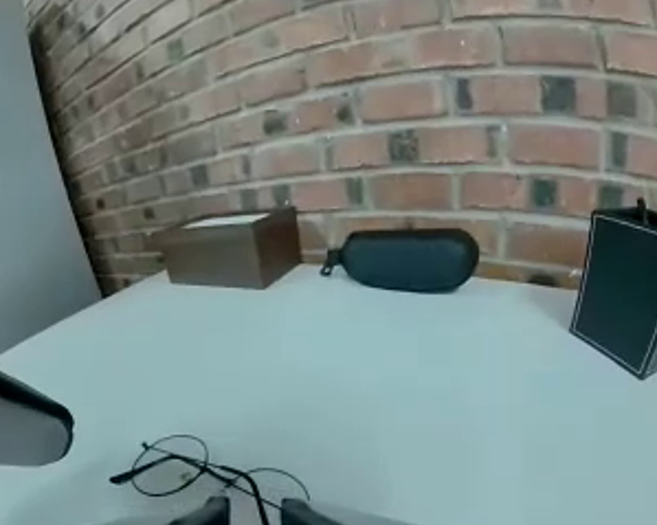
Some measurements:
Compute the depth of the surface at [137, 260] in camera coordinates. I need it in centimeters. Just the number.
74.9

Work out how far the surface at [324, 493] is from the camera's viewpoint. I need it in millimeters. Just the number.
164

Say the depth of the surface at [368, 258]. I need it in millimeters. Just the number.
416

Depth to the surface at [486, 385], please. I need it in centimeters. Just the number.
24.7

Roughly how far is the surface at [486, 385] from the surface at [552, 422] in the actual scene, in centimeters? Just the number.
5.7

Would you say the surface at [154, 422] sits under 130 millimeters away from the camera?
no

